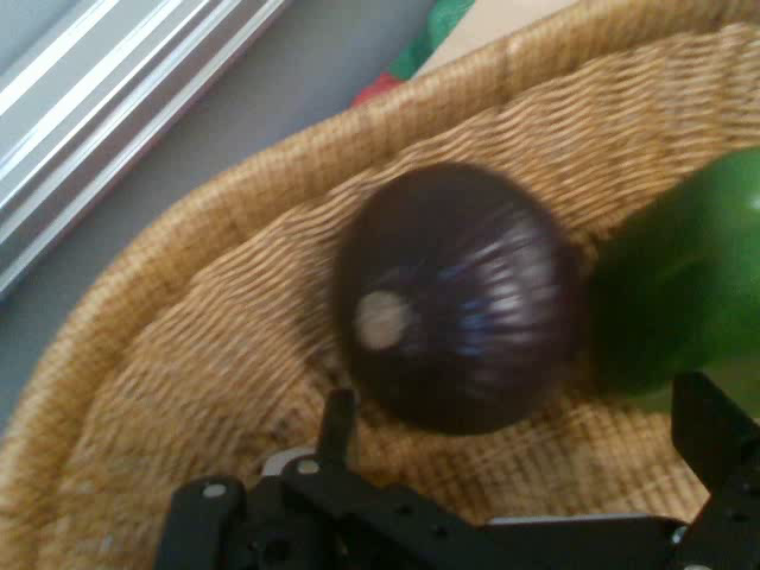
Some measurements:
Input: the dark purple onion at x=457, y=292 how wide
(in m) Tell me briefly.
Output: In reality, the dark purple onion at x=457, y=292 is 0.071 m wide.
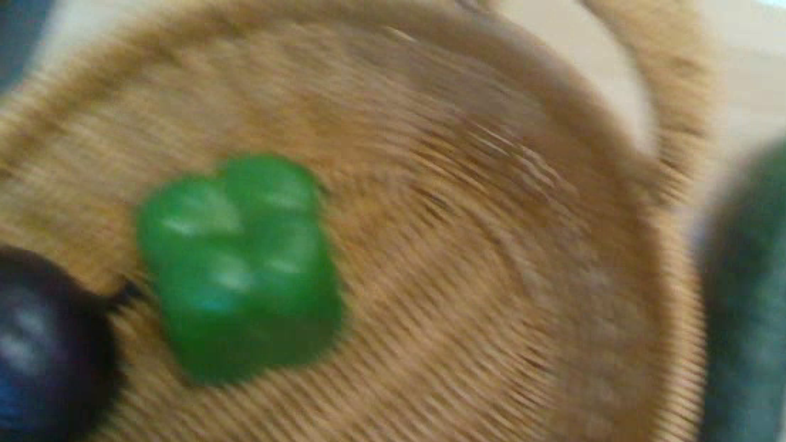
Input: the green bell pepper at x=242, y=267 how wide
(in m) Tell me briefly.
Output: In reality, the green bell pepper at x=242, y=267 is 0.058 m wide.
